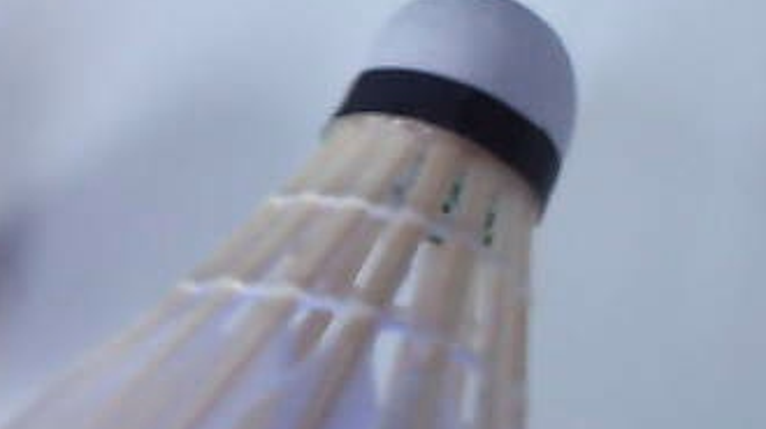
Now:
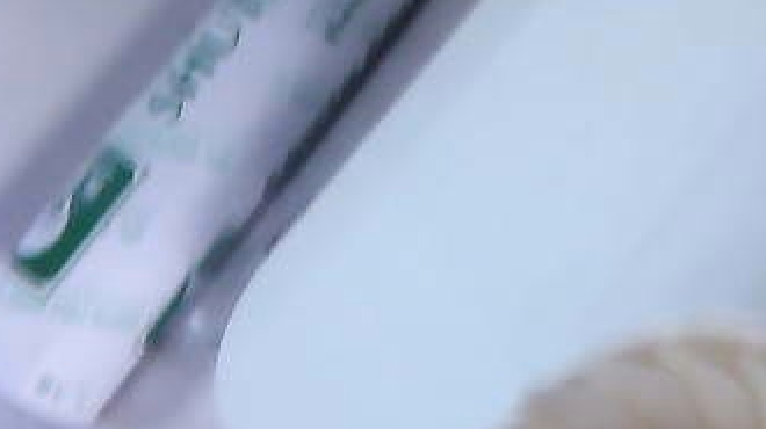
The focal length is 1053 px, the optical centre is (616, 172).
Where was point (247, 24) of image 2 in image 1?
out of view
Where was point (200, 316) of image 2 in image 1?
out of view
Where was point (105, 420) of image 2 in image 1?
out of view
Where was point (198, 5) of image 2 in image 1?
out of view
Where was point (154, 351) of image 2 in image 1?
out of view
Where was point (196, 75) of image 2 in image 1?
out of view
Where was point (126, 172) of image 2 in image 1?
out of view
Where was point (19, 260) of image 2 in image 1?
out of view
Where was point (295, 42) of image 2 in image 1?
out of view
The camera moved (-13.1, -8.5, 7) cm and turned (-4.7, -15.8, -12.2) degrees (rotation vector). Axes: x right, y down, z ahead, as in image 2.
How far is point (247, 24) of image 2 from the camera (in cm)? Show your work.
In image 1: out of view, so can't triangulate
Estimated depth ≈ 45.3 cm
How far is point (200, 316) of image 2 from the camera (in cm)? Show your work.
In image 1: out of view, so can't triangulate
Estimated depth ≈ 46.3 cm
